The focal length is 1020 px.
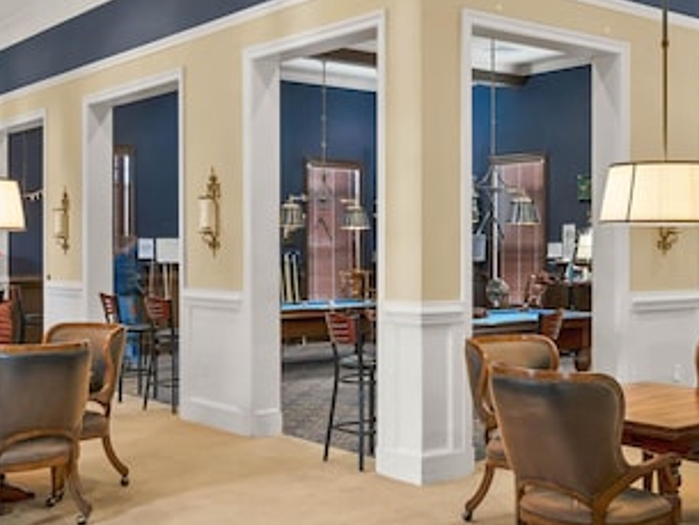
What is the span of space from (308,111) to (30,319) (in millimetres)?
4687

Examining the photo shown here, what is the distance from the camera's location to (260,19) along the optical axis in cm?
712

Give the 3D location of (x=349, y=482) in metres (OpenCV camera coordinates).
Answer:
(0.00, 1.26, 5.79)

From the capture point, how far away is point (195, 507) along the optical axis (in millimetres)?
5301

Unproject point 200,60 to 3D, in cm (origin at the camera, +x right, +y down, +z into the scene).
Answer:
(-111, -151, 778)

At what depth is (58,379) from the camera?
189 inches

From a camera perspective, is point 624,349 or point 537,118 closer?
point 624,349

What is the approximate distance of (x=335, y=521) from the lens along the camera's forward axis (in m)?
5.00

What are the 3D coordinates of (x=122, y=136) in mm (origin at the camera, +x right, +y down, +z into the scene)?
(-2918, -1618, 13375)

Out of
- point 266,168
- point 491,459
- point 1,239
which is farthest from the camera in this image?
point 1,239

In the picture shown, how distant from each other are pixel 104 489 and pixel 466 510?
208cm

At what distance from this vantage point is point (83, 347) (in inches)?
192

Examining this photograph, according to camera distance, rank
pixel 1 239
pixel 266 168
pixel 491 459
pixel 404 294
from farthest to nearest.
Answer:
pixel 1 239
pixel 266 168
pixel 404 294
pixel 491 459

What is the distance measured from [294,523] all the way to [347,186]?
9359mm

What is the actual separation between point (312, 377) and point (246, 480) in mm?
4951

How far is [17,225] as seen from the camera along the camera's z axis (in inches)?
201

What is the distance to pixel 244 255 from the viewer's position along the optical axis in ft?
24.1

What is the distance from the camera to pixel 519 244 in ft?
44.6

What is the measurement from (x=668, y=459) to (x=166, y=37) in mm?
5744

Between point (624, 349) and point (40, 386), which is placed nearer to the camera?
point (40, 386)

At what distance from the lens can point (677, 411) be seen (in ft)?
13.5

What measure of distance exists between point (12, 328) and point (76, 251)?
1.56 metres

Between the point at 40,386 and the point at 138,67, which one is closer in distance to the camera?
the point at 40,386
